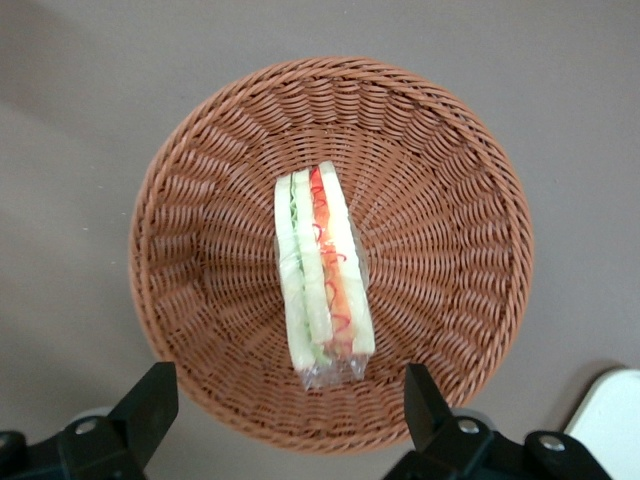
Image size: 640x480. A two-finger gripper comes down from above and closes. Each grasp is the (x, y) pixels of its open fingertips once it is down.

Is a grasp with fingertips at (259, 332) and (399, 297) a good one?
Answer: Yes

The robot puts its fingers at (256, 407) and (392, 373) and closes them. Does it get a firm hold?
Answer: No

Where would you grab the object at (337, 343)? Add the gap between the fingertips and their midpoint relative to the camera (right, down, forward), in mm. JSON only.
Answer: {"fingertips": [[263, 278], [377, 251]], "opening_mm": 73, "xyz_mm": [-2, 13, 244]}

